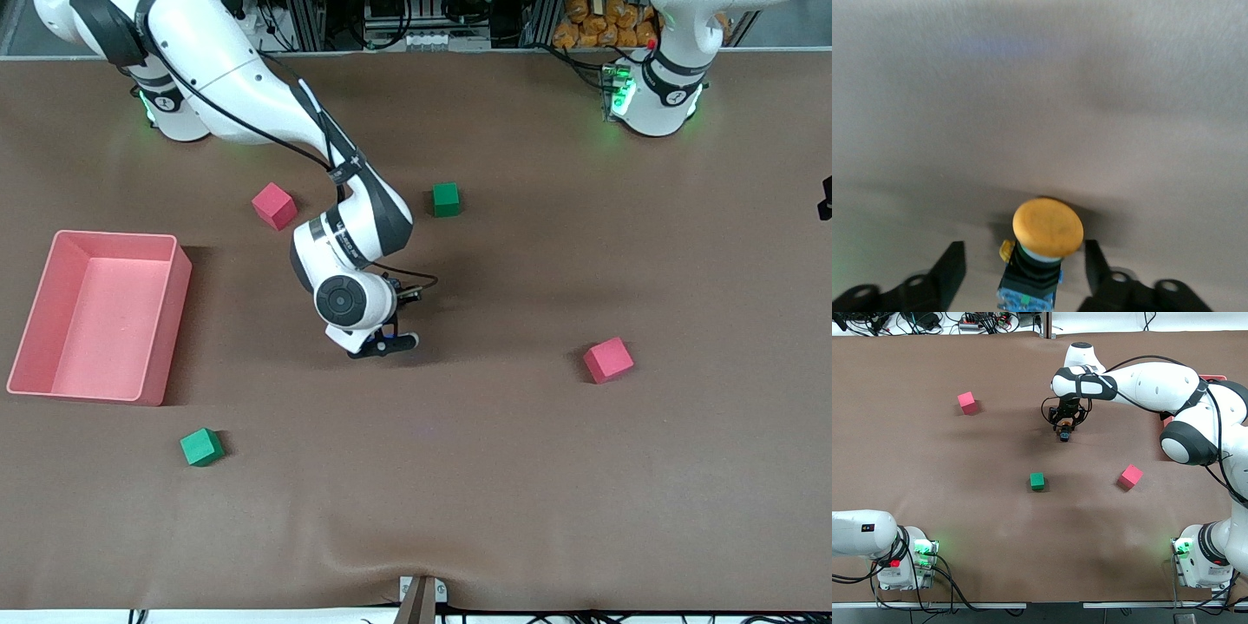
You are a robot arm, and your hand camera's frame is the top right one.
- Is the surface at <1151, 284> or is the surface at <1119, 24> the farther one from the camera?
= surface at <1151, 284>
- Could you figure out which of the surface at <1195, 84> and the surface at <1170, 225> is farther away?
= surface at <1170, 225>
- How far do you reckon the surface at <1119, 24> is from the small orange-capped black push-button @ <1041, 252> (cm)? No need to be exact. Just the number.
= 11
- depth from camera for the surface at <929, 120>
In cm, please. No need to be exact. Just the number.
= 14
